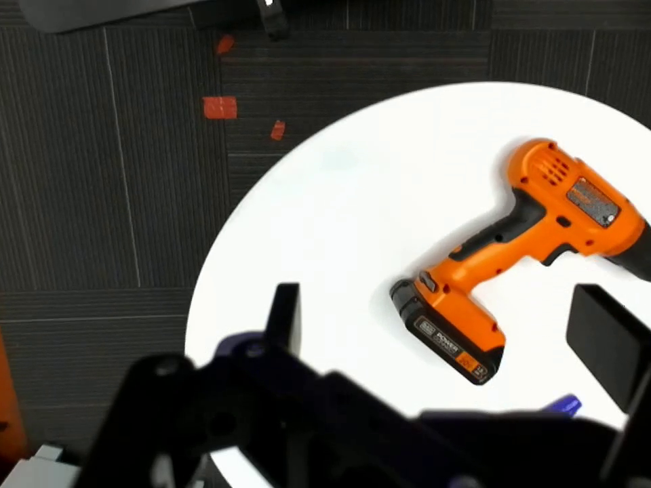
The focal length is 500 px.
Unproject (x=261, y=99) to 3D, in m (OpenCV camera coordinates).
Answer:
(-0.142, -0.322, 1.116)

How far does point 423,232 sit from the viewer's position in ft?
1.596

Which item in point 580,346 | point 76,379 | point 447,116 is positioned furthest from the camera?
point 76,379

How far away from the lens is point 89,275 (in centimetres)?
125.5

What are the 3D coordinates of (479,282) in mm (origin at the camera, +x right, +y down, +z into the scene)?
(144, 36, 460)

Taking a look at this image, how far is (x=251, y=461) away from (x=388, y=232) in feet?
1.266

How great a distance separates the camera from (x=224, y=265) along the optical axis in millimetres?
496

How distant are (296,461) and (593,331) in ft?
0.315

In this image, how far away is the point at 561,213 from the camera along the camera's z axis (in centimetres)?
42.3

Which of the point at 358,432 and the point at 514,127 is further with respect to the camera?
the point at 514,127

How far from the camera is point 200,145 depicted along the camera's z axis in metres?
1.148

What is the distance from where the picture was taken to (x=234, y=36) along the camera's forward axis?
42.31 inches

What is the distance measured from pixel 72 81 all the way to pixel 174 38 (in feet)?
0.805

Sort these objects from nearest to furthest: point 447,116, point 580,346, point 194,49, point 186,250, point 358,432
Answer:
1. point 358,432
2. point 580,346
3. point 447,116
4. point 194,49
5. point 186,250

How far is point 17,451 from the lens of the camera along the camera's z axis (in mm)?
1441

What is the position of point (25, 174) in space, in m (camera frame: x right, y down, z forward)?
(-0.689, -0.160, 1.167)

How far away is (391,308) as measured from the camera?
513mm

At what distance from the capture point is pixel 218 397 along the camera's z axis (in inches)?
4.42

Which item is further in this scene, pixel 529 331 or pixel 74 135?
pixel 74 135

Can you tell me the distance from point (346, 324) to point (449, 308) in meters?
0.119

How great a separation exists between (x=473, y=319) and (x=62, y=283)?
1.132 m

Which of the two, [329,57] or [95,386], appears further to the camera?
[95,386]

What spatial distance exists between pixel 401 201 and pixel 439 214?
0.129ft
